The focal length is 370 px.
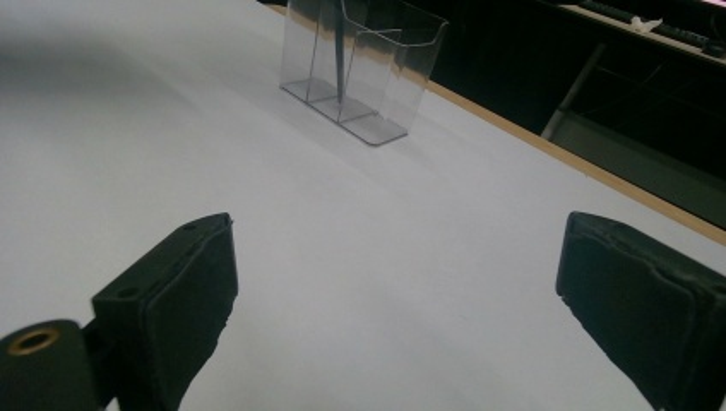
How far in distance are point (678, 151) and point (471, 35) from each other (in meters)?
0.934

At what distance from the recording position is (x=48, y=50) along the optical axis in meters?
0.307

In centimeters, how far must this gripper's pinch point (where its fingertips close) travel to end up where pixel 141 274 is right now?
6.7

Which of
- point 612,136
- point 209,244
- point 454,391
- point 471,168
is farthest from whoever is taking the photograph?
point 612,136

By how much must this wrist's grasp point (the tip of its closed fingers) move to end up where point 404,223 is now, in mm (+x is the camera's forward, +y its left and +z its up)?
(136, -20, -5)

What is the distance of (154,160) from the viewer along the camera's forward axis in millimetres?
234

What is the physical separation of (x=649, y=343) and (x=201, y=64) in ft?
1.291

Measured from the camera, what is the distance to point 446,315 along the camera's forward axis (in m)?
0.197

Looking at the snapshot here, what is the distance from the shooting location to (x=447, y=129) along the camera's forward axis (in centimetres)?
38.5

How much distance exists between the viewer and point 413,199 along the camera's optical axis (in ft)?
0.893

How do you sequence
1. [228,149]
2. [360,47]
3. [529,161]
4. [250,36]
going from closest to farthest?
[228,149] → [360,47] → [529,161] → [250,36]

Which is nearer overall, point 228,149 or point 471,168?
point 228,149

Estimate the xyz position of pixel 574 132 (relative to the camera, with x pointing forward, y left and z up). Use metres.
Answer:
(1.557, -0.893, 0.306)

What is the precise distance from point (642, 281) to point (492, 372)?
0.128m

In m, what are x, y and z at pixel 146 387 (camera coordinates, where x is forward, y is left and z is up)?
(0.061, 0.035, -0.030)

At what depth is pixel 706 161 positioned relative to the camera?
4.506 feet

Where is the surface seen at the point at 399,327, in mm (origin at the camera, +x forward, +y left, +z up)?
(183, -19, -60)

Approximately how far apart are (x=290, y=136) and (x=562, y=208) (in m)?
0.236

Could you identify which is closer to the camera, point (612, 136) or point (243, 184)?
point (243, 184)

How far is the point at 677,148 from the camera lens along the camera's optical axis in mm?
1402

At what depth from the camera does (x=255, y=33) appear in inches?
18.48

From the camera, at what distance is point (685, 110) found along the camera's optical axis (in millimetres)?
1342

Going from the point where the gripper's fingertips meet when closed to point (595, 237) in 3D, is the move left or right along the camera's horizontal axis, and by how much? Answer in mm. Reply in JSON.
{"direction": "right", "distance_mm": 42}

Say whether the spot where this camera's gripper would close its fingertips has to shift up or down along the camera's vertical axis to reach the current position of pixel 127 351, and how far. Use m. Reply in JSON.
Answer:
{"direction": "down", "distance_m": 0.017}

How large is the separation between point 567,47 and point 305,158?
1571 millimetres

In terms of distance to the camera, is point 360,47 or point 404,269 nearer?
point 404,269

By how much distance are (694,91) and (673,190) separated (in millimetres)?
371
